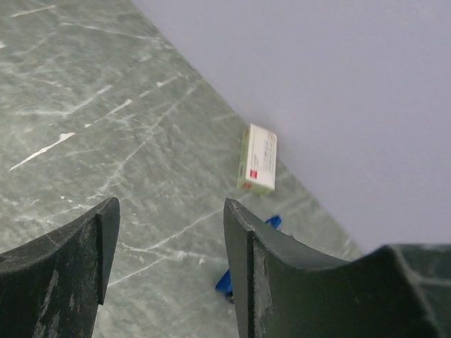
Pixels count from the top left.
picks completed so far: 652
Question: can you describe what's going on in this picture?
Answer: two dark gripper fingers reach in from the bottom over a grey marbled surface. a small pale box with a bit of red on it sits by a plain light wall, and something blue is partly hidden behind the right finger.

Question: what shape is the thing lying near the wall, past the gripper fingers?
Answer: a rectangular block

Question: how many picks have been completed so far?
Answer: 652 picks

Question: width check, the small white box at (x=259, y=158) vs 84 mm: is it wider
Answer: no

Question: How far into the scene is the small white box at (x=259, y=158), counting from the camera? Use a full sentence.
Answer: The estimated depth of the small white box at (x=259, y=158) from the camera is 507 mm.

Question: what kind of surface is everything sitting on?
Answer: it's a grey, marble-looking surface with lighter veins.

